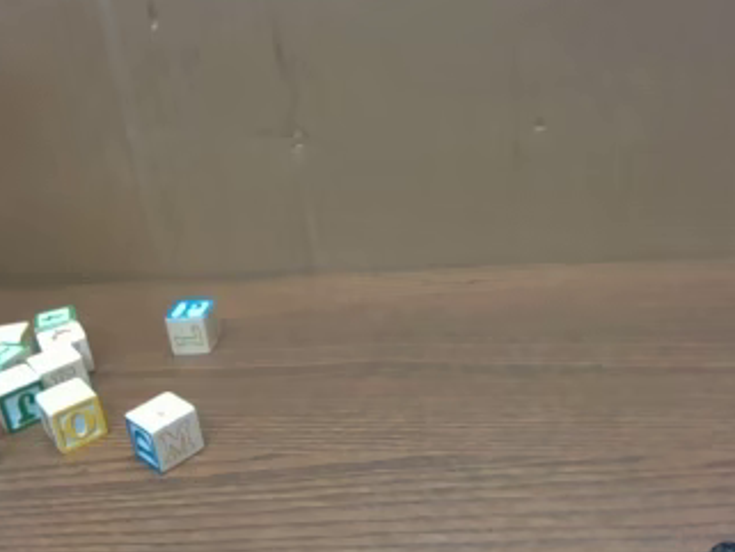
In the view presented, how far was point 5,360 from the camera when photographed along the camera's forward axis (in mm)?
498

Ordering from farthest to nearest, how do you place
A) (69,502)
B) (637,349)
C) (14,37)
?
(14,37)
(637,349)
(69,502)

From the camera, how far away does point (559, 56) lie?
0.557m

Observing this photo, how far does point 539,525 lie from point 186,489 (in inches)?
7.34

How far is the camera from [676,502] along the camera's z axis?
351 millimetres

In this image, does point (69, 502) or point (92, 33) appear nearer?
point (69, 502)

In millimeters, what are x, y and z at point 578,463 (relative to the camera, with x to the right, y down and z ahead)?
(108, 97, 384)

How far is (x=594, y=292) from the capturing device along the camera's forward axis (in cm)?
56.5

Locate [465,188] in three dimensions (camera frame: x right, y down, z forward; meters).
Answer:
(0.079, -0.070, 0.608)

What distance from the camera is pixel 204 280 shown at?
2.202 ft

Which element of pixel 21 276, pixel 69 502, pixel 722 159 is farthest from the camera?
pixel 21 276

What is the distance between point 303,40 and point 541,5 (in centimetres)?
17.8

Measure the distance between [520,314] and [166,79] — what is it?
1.119 feet

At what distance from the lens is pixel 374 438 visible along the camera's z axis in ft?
1.388

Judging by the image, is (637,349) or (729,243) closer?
(637,349)

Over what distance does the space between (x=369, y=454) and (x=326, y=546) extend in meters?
0.072

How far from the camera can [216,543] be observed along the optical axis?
14.03 inches

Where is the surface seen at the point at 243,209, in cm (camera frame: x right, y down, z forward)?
(-10.8, -5.7, 64.4)

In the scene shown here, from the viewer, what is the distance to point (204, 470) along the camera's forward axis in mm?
412

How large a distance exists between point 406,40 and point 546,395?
0.944 feet

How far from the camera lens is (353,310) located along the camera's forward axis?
1.899ft

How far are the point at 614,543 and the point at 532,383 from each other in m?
0.137

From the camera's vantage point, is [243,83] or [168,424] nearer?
[168,424]
